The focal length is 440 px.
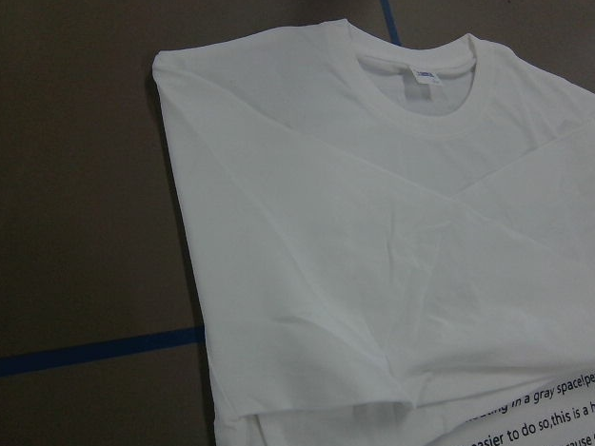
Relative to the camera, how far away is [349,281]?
0.332 meters

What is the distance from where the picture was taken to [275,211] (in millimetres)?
330

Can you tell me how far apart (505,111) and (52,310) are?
1.455 feet

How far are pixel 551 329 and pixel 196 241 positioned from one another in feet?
1.003

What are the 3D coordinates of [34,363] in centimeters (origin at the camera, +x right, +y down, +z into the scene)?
(-14.7, 7.9, 24.7)

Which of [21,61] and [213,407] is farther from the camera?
[21,61]

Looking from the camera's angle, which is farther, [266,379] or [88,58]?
[88,58]

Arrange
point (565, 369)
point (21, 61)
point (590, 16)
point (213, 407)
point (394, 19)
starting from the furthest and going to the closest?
point (590, 16)
point (394, 19)
point (565, 369)
point (21, 61)
point (213, 407)

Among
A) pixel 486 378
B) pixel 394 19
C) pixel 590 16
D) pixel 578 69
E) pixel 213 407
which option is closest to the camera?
pixel 213 407

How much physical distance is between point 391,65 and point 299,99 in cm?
11.2

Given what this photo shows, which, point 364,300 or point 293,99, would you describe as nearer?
point 364,300

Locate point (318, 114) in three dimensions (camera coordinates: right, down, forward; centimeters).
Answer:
(1.8, -9.1, 37.2)

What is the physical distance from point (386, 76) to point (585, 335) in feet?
0.958

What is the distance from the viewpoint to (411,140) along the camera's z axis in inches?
15.74

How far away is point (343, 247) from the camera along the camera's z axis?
340 millimetres

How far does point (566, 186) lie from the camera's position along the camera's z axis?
17.82 inches

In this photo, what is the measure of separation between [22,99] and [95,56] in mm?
59

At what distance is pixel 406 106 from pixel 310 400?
10.80 inches

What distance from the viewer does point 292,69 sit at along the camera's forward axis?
1.238 feet

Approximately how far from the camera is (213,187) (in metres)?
0.318

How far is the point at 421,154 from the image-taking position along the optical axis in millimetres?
399

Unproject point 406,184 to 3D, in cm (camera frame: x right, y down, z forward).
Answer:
(9.4, -3.3, 38.2)

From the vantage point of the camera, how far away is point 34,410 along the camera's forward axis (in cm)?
24.0
